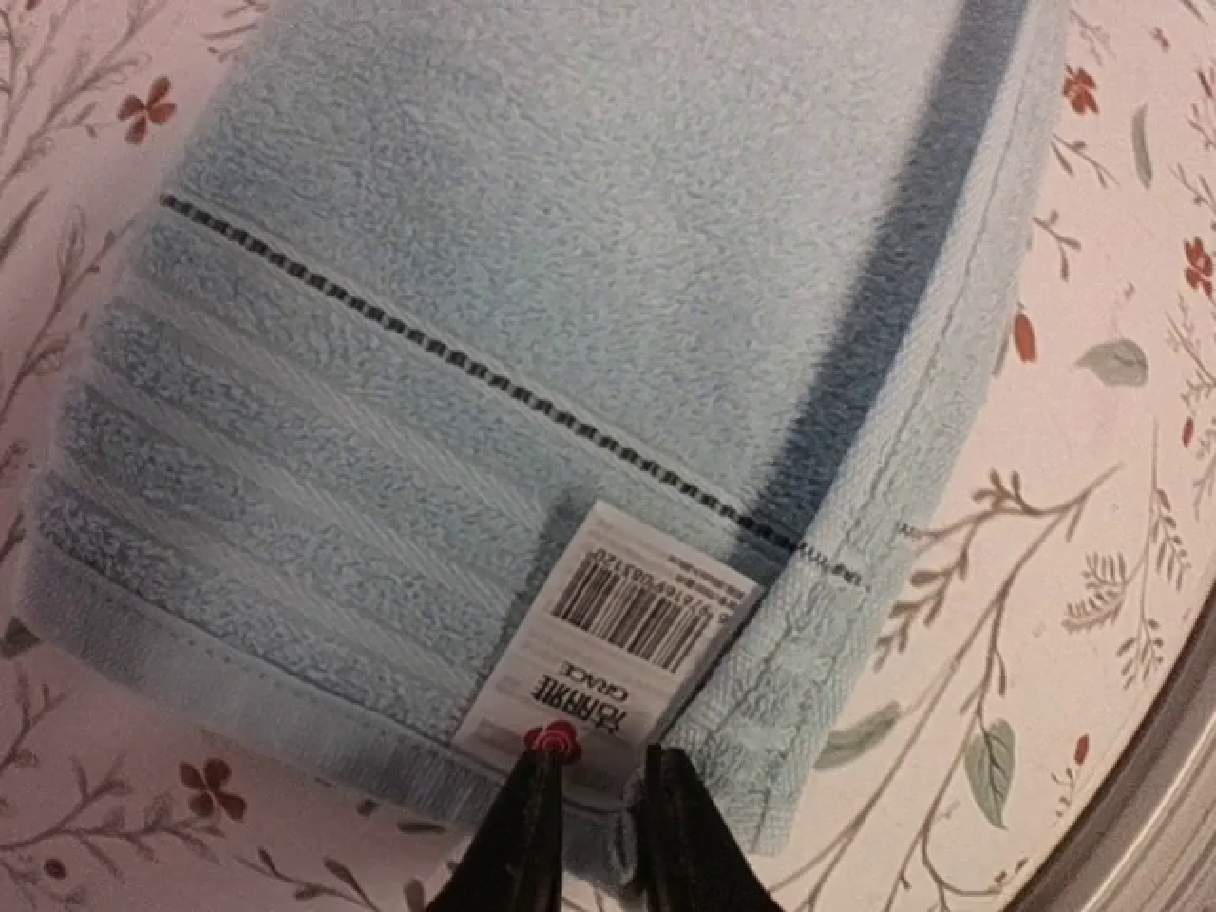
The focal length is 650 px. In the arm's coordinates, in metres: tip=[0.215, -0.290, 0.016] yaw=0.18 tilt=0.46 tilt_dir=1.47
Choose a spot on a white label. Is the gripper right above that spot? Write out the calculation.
White label: pixel (622, 622)
Spot straight below the gripper: (598, 753)
Gap right in the image: about 0.003 m
Gap up in the image: about 0.024 m
Image right, in the arm's axes = (cos(yaw), sin(yaw)) = (cos(0.18), sin(0.18)) = (0.984, 0.179)
Image up, in the arm's axes = (-sin(yaw), cos(yaw)) = (-0.179, 0.984)
Move = gap right * image right + gap up * image up = 0.003 * (0.984, 0.179) + 0.024 * (-0.179, 0.984) = (-0.001, 0.024) m
New position = tip + move = (0.215, -0.290) + (-0.001, 0.024) = (0.214, -0.266) m
Distance to move = sqrt((-0.001)^2 + 0.024^2) = 0.024 m
Lined up (within 0.02 m)? 0.024 >= 0.02, so no
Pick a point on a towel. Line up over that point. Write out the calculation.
Towel: pixel (487, 266)
Spot straight below the gripper: (598, 753)
Gap right in the image: about -0.018 m
Gap up in the image: about 0.081 m
Image right, in the arm's axes = (cos(yaw), sin(yaw)) = (cos(0.18), sin(0.18)) = (0.984, 0.179)
Image up, in the arm's axes = (-sin(yaw), cos(yaw)) = (-0.179, 0.984)
Move = gap right * image right + gap up * image up = -0.018 * (0.984, 0.179) + 0.081 * (-0.179, 0.984) = (-0.032, 0.076) m
New position = tip + move = (0.215, -0.290) + (-0.032, 0.076) = (0.183, -0.214) m
Distance to move = sqrt((-0.032)^2 + 0.076^2) = 0.082 m
Lined up before the move (within 0.02 m)? 0.082 >= 0.02, so no
